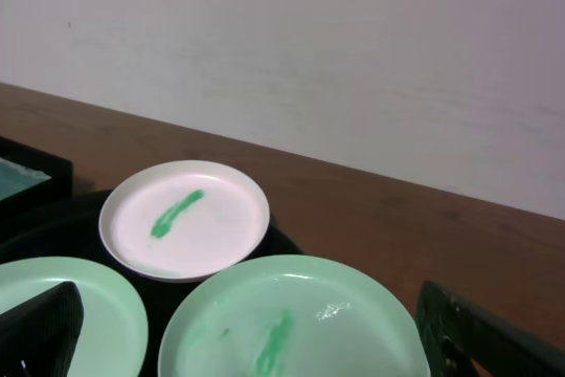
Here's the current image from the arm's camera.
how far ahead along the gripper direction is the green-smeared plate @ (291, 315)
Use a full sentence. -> Looking down the gripper's axis, the fingertips are behind the green-smeared plate @ (291, 315) by 0.148 m.
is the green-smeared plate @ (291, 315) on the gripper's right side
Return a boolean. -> true
